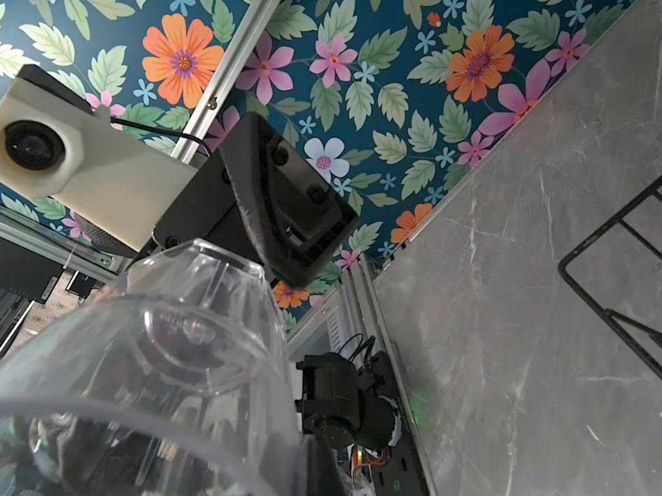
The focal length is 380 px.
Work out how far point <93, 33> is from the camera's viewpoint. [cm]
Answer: 49.0 cm.
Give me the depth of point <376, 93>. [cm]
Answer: 58.6 cm.
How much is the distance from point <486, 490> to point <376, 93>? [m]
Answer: 0.489 m.
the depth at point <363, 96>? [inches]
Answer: 23.1 in.
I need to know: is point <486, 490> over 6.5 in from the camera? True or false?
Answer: True.
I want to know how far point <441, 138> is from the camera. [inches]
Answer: 25.1 in.
